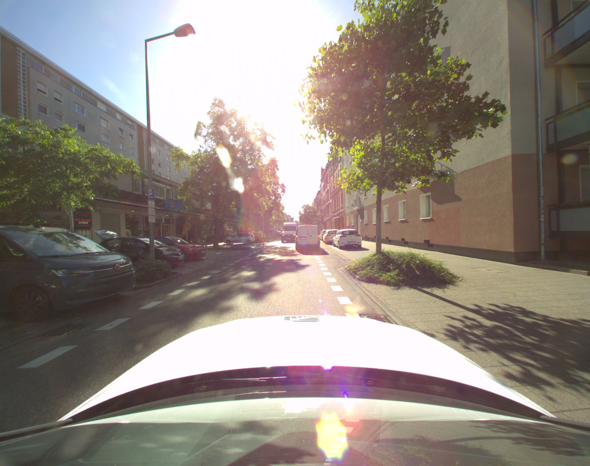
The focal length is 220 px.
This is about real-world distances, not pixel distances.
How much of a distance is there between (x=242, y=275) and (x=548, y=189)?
10.9m

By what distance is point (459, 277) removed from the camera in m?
6.38

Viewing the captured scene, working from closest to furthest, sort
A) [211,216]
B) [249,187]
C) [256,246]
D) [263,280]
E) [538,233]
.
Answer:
[263,280] → [538,233] → [256,246] → [249,187] → [211,216]

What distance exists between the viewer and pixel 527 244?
7461 millimetres

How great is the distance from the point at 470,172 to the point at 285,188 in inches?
2021

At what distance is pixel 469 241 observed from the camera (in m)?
9.39

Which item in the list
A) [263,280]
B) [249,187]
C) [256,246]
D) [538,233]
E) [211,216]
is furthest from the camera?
[211,216]

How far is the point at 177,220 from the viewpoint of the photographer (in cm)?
2643

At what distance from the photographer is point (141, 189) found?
19.7 m

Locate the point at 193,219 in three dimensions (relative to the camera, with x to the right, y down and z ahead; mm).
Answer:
(-13914, -1636, 29134)

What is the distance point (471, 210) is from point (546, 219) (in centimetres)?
219

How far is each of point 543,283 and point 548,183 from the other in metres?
4.47

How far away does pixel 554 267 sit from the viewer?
21.2 feet

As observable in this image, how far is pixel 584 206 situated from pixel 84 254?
530 inches

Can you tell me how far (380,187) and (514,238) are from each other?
16.9 ft

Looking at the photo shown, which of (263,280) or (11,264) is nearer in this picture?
(11,264)

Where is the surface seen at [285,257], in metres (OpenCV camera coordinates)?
(-0.78, 1.45, 12.42)

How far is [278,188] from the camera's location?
193 feet

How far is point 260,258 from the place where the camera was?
1273cm

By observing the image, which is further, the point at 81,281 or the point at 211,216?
the point at 211,216

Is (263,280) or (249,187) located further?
(249,187)

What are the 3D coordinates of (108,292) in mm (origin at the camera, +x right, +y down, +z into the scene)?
(-4319, 1348, 5003)

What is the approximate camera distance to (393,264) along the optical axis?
6.50 metres
